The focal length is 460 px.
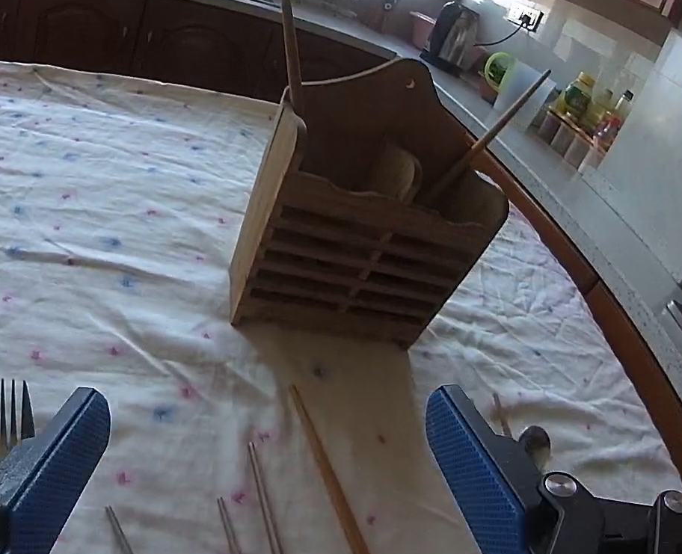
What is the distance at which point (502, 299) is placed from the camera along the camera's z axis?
47.2 cm

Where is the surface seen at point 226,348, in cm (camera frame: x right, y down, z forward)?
(-6.9, 4.4, 27.4)

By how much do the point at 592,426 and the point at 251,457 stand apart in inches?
12.86

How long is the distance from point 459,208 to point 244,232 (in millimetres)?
148

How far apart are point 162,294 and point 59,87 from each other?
0.327 meters

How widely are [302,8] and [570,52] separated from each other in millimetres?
894

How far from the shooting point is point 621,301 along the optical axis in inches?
22.30

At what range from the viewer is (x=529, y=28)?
1.444 m

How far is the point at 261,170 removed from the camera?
0.934ft

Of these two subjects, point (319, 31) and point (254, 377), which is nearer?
point (254, 377)

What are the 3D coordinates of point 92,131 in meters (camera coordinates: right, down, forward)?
(-0.238, -0.143, 0.387)

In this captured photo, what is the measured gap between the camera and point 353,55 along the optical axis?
1205 mm

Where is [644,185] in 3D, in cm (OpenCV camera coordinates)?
(67.6, -18.8, 83.7)

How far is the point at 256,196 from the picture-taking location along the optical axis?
0.288m

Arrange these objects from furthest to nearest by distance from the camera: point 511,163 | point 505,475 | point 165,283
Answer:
point 511,163
point 165,283
point 505,475

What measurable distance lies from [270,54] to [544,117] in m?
0.775

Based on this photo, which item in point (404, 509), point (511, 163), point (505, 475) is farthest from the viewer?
point (511, 163)

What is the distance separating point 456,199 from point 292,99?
132mm

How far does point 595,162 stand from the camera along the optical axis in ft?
3.208

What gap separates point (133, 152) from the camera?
389 mm

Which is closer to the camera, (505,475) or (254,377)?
(505,475)

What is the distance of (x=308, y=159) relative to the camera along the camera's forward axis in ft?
0.939
